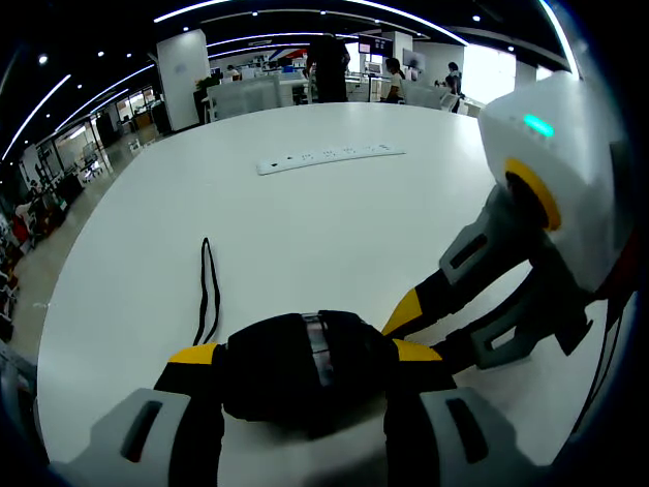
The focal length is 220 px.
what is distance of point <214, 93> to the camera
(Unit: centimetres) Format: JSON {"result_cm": 104.8}
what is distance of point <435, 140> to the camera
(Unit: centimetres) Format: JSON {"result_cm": 50.1}
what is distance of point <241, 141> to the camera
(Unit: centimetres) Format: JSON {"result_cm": 46.4}
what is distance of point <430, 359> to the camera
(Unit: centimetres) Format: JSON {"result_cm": 8.2}
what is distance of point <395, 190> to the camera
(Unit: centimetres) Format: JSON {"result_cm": 29.8}
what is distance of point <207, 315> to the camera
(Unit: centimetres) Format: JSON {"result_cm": 16.1}
